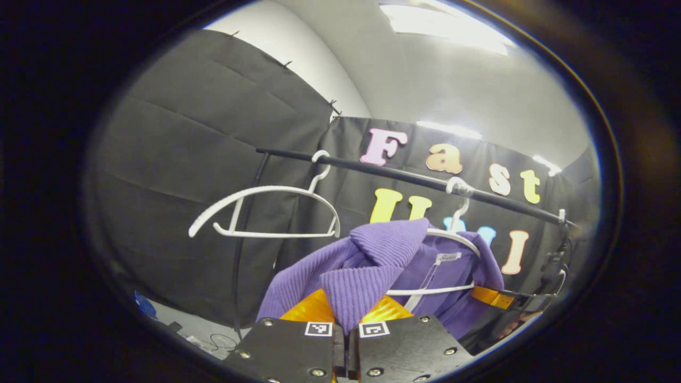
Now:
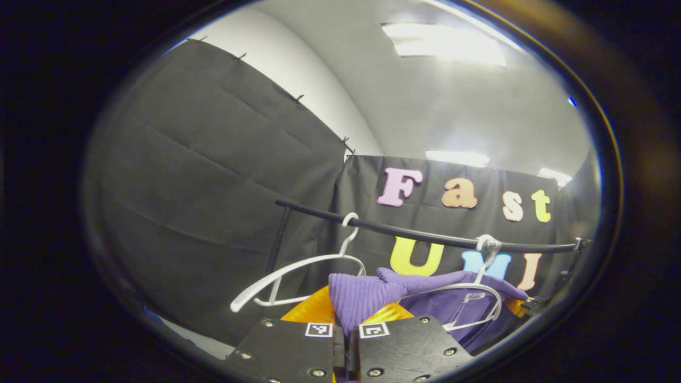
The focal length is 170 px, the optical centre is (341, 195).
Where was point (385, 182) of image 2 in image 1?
[369, 141]
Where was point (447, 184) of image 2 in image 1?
[432, 148]
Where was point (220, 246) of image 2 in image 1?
[202, 204]
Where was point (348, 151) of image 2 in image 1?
[334, 113]
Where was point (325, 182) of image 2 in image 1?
[308, 140]
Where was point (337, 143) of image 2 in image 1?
[323, 105]
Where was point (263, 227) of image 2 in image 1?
[244, 184]
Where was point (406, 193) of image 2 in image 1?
[390, 154]
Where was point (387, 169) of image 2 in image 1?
[372, 129]
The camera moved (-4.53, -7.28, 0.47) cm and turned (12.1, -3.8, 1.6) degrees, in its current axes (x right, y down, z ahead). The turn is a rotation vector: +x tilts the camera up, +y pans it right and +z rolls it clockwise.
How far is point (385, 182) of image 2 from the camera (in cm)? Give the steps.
In image 1: (369, 141)
Lens distortion: too large to triangulate
Depth ≈ 109.9 cm
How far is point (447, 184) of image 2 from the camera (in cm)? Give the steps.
In image 1: (432, 148)
Lens distortion: too large to triangulate
Depth ≈ 88.7 cm
